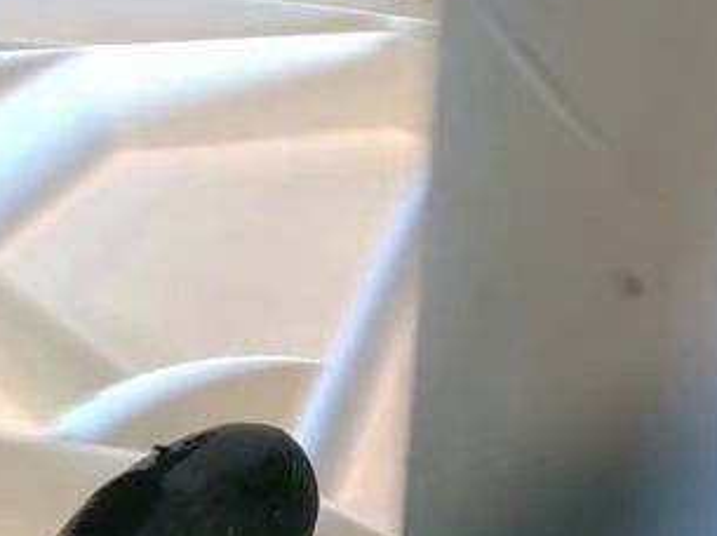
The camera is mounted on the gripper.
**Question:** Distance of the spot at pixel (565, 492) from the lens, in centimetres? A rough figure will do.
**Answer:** 6 centimetres

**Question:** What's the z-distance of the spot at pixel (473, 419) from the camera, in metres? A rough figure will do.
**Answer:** 0.07 metres

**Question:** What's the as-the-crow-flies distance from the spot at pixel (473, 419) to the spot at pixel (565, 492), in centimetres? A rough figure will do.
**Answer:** 1 centimetre

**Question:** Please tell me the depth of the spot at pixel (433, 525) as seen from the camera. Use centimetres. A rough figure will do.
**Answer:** 8 centimetres

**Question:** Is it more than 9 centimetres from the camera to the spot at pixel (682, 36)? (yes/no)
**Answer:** no

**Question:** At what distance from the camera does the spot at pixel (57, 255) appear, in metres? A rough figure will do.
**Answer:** 0.24 metres

